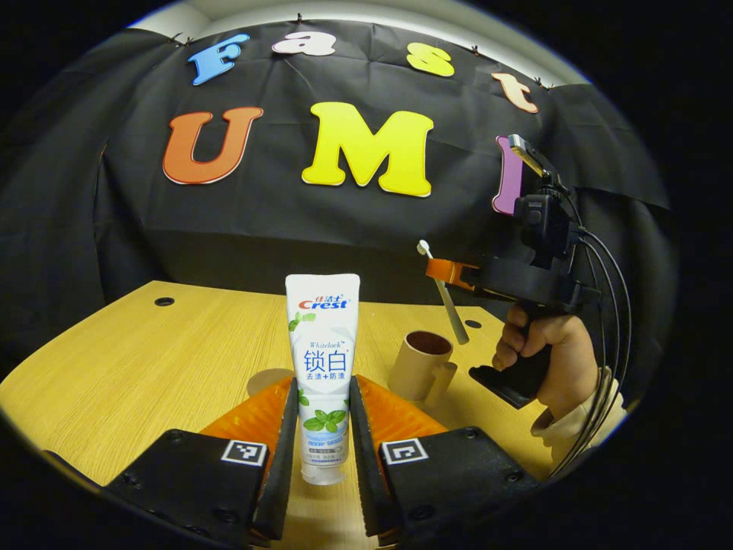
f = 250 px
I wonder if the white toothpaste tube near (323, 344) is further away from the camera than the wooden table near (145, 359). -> No.
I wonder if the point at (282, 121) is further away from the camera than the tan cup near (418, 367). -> Yes.
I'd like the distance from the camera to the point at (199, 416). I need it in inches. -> 7.7
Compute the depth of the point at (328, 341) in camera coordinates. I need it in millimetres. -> 121
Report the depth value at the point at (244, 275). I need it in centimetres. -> 59.4
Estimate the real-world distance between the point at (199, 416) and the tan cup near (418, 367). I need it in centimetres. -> 29.1
